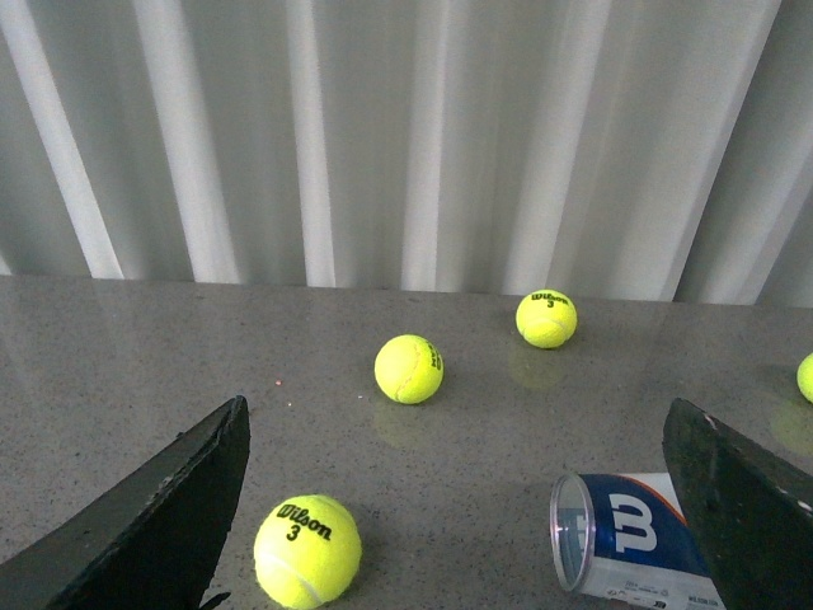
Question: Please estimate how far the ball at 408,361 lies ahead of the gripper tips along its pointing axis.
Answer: 31.6 centimeters

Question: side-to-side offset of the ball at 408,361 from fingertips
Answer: left 0.6 centimeters

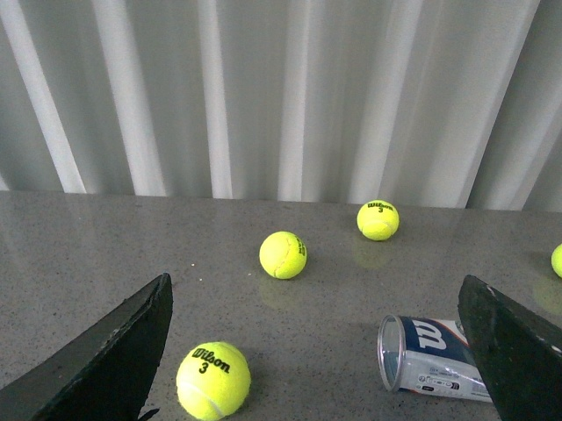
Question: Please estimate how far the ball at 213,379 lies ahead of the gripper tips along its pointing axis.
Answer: 11.7 centimeters

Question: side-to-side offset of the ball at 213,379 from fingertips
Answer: left 6.8 centimeters

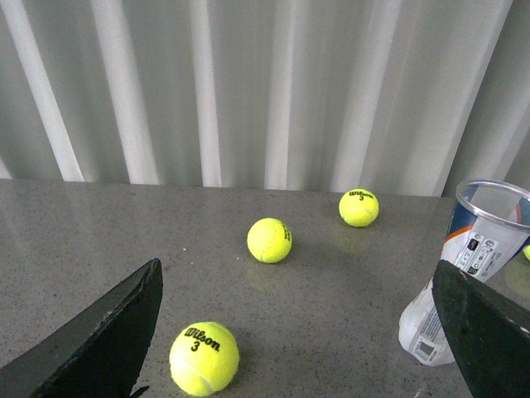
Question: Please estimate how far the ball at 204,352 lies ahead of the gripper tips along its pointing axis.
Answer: 12.1 centimeters

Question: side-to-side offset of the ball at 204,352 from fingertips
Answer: left 6.5 centimeters

